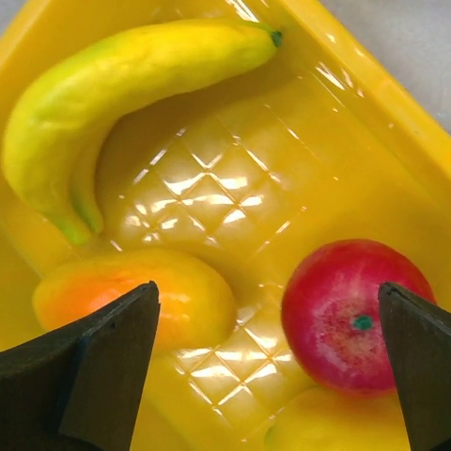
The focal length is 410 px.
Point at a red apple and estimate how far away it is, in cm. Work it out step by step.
Position in the image: (357, 311)
Opposite edges: (321, 383), (381, 243)
Size in pixels = √((381 − 321)² + (383 − 243)²) = 152 px
Actual size ≈ 6.8 cm
Depth = focal length × actual size / size in pixels = 410 × 6.8 / 152 = 18.3 cm
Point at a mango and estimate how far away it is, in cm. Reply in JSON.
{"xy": [192, 296], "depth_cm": 20.8}
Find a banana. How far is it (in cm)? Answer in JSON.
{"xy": [121, 85], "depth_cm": 17.9}
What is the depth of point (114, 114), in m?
0.19
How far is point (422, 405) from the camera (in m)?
0.11
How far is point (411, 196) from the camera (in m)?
0.23
